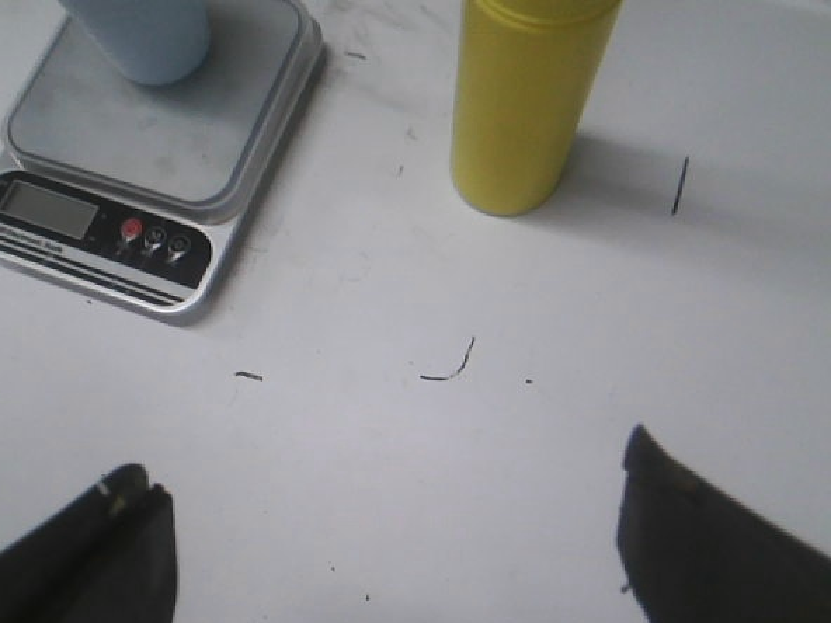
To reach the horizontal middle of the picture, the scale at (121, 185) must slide right.
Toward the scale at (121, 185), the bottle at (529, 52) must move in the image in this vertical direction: down.
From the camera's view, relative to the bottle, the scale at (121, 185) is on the left.
